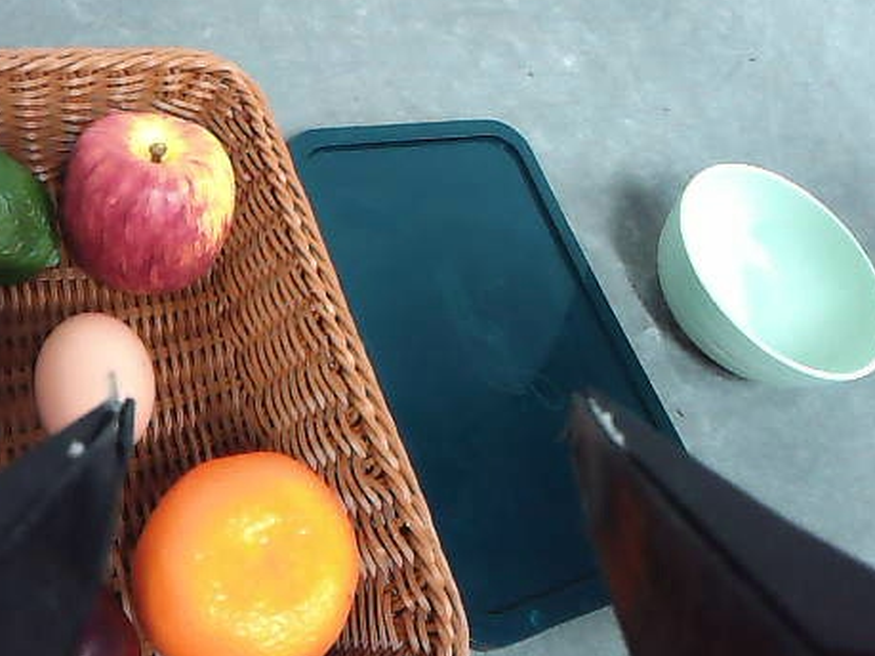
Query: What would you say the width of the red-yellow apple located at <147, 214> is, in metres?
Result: 0.067
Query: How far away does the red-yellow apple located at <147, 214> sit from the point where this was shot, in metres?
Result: 0.338
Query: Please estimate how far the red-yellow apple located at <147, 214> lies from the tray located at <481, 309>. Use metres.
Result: 0.199
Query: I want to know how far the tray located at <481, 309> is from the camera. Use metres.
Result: 0.461
